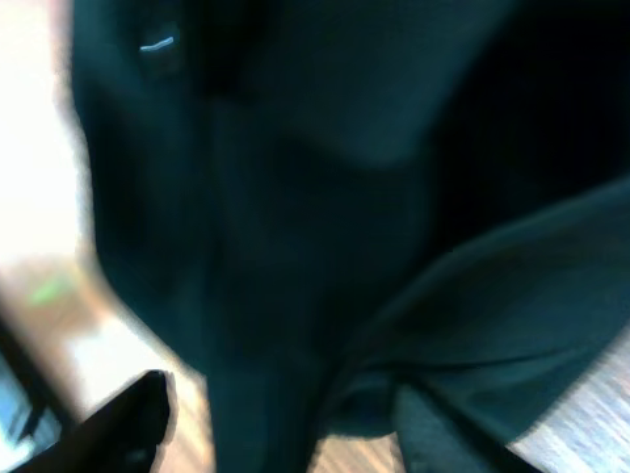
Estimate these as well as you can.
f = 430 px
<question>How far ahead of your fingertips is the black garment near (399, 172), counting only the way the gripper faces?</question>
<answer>7.0 centimetres more.</answer>
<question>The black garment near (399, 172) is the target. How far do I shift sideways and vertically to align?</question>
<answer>Approximately 4.0 centimetres to the right and 3.0 centimetres up.</answer>
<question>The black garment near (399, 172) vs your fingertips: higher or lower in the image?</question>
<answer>The black garment near (399, 172) is higher in the image.</answer>
